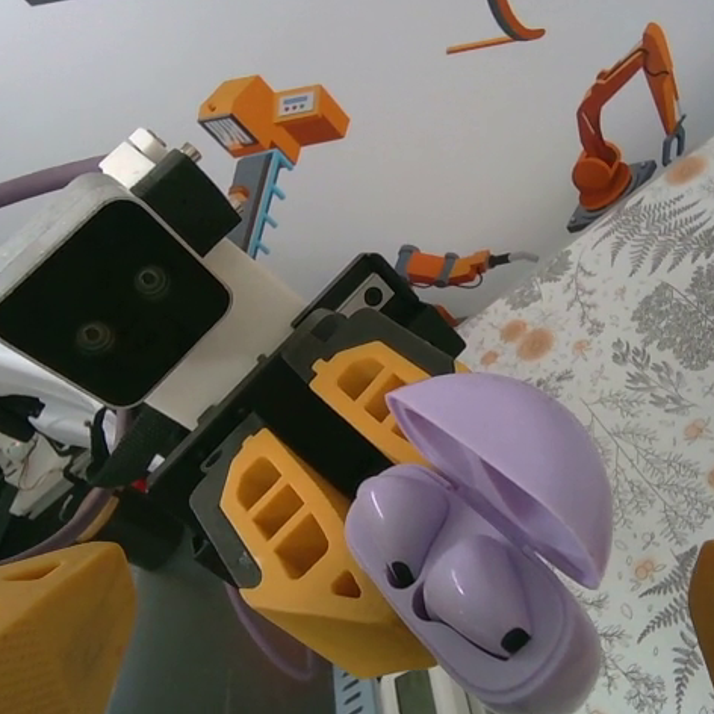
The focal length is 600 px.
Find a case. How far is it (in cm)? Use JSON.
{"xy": [528, 658], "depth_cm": 8.0}
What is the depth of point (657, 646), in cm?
36.2
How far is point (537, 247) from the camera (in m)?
0.74
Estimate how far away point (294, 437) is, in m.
0.17
